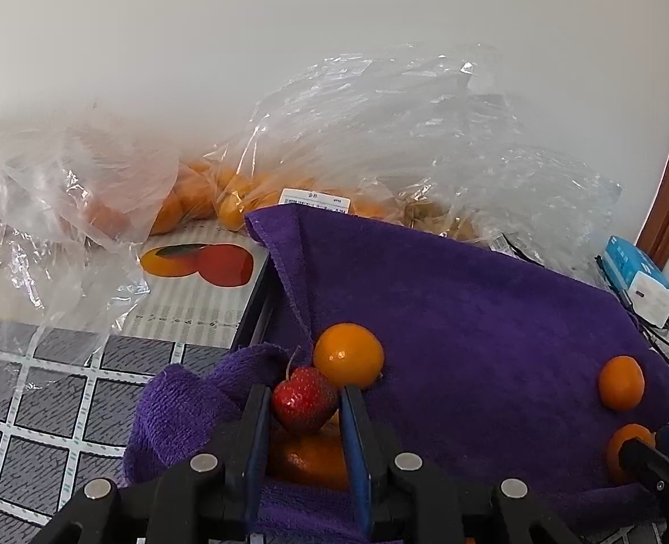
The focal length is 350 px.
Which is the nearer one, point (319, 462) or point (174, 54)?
point (319, 462)

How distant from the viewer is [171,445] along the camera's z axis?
9.5cm

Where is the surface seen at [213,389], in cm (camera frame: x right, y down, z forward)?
(-4.1, 4.0, 11.1)

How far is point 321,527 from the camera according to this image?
97 mm

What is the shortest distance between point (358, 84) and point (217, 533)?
311 millimetres

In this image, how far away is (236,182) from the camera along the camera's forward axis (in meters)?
0.282

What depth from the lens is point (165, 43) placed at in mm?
269

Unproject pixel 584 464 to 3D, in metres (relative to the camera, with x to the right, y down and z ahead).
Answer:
(0.157, 0.110, 0.150)

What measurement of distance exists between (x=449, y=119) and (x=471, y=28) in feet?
0.397

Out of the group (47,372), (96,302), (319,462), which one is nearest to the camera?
(319,462)

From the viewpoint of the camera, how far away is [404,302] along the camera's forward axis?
242 mm

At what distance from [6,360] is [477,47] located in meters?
0.385

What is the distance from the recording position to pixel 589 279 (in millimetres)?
356

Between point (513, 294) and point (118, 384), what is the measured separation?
0.289 metres

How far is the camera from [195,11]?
258mm

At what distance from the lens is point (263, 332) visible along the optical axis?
163 millimetres

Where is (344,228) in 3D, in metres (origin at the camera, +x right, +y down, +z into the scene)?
(0.007, -0.031, 0.256)

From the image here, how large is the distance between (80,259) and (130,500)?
16.3cm

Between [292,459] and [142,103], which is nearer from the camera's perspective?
[292,459]

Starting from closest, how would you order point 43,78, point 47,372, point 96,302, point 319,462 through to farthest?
point 319,462 < point 47,372 < point 96,302 < point 43,78

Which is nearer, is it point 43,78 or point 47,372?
point 47,372

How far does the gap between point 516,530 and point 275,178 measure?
286 millimetres

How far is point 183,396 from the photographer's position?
0.103 meters
